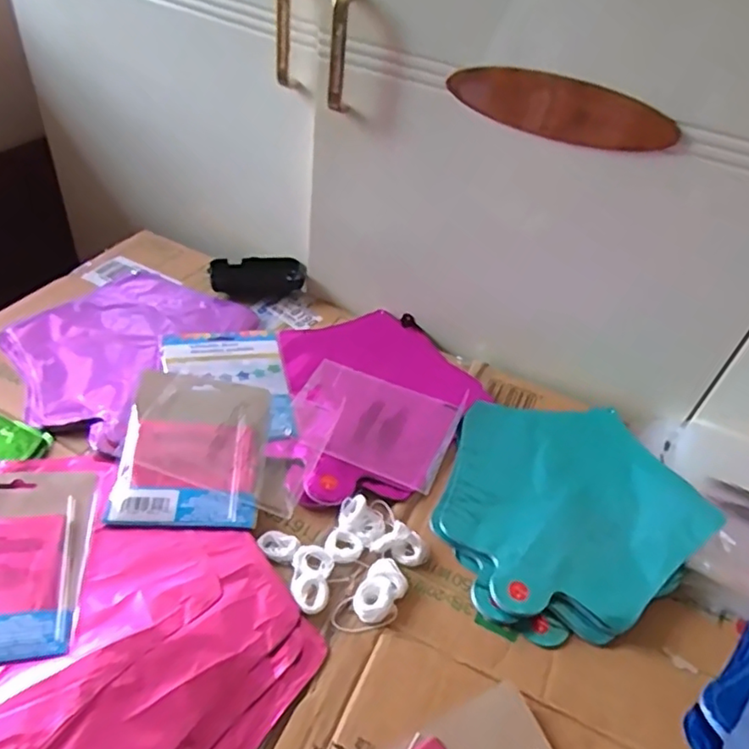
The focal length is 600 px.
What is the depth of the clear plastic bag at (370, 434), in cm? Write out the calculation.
Opposite edges: (296, 396), (452, 440)
Actual size: about 15.3 cm
Apparent size = sqrt((452 - 296)^2 + (440 - 396)^2) = 162 px
Depth = focal length * actual size / apparent size = 600 * 15.3 / 162 = 56.7 cm
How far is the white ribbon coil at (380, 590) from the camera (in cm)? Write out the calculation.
Opposite edges: (398, 566), (357, 617)
Actual size: about 4.8 cm
Apparent size = sqrt((398 - 357)^2 + (617 - 566)^2) = 65 px
Depth = focal length * actual size / apparent size = 600 * 4.8 / 65 = 44.3 cm
